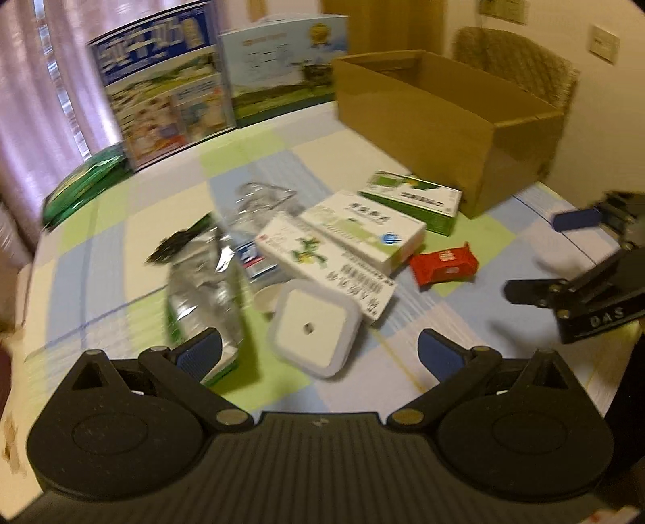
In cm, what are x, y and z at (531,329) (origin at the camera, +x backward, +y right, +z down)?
(-23.4, 20.4, 6.9)

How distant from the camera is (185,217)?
1.236 ft

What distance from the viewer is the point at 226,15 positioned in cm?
97.6

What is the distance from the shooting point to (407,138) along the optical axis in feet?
1.232

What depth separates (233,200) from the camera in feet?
1.287

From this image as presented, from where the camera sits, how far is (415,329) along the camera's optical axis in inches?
9.90

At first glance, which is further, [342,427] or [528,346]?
[528,346]

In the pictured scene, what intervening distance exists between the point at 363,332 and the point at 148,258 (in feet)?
0.888

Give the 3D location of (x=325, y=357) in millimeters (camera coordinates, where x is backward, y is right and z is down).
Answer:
(-213, 3, 73)

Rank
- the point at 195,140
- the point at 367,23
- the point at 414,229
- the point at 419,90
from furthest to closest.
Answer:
the point at 367,23 → the point at 195,140 → the point at 419,90 → the point at 414,229

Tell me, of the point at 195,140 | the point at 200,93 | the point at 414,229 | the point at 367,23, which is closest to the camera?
the point at 414,229

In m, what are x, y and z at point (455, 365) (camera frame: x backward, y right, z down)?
(-0.095, 0.048, 0.038)

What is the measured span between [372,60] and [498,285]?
1.444ft

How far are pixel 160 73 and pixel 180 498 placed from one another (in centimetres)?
55.4

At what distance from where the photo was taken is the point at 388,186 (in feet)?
1.122

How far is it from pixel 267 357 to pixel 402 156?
326 mm

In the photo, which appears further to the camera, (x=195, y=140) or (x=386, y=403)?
(x=195, y=140)

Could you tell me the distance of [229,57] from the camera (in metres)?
0.433

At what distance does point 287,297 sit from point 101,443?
18.9 cm

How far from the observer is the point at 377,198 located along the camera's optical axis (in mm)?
336

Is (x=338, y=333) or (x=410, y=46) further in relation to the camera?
(x=410, y=46)

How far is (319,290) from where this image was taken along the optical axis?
8.70 inches

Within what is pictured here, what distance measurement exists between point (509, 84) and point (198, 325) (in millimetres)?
535
